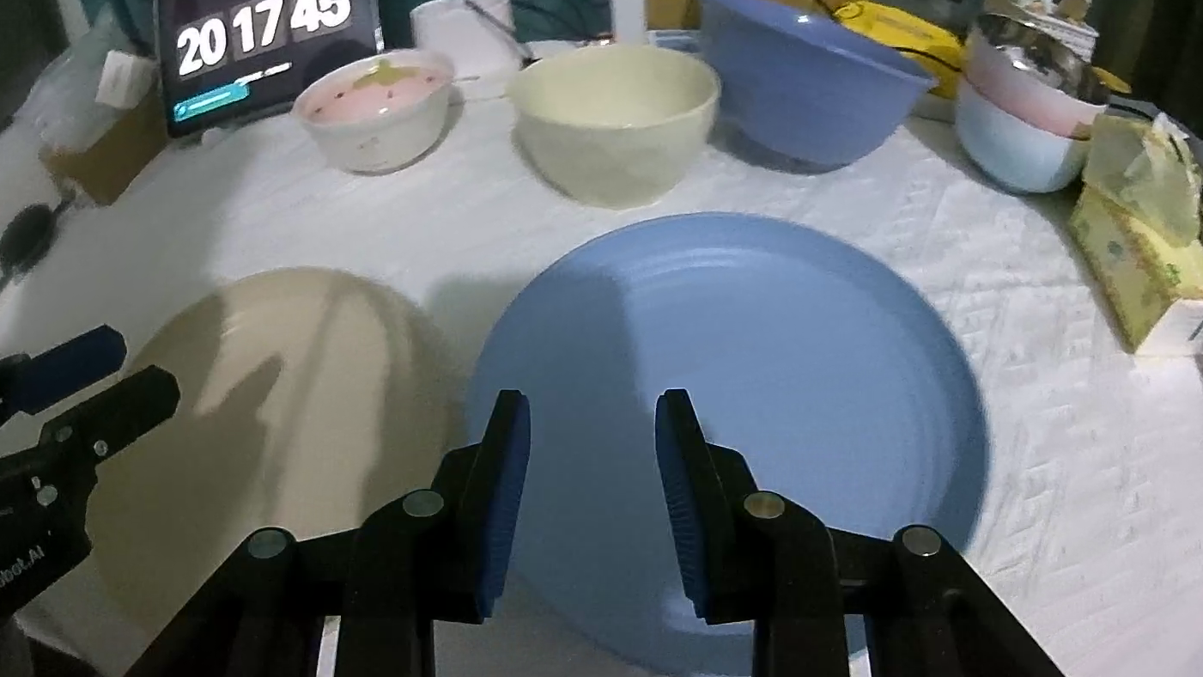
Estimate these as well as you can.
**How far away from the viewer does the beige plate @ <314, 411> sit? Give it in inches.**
The beige plate @ <314, 411> sits about 8.2 inches away.

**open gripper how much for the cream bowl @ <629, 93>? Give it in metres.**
Around 0.104 metres across.

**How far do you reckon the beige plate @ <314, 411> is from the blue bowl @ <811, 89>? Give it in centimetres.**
Somewhere around 28.9 centimetres.

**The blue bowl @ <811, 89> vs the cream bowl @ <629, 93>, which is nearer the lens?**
The closer one is the blue bowl.

